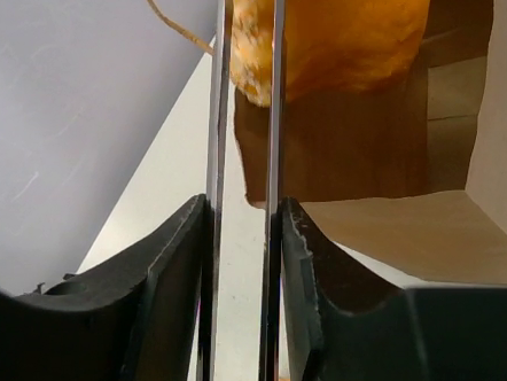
1. How big is the sideways gap from the hand to the bag at (492, 207), and which way (m)?
right by 0.113
2. Distance the end effector must still advance to come level with the bag at (492, 207) (m)?
0.032
